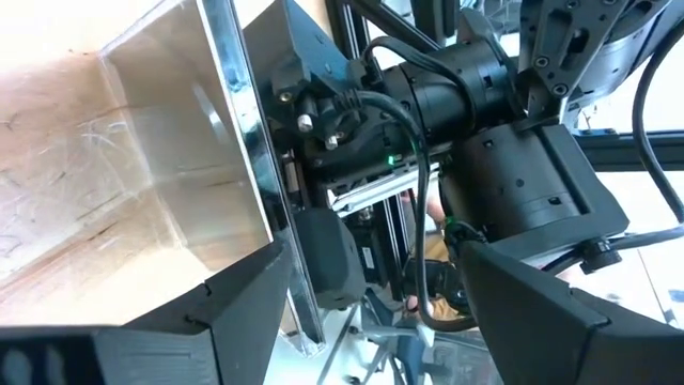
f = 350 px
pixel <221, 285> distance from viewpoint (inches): 2.9
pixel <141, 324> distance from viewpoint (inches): 2.3
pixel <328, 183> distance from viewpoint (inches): 6.9
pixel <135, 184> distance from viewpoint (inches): 7.0
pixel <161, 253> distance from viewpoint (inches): 7.6
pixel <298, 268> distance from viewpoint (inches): 4.9
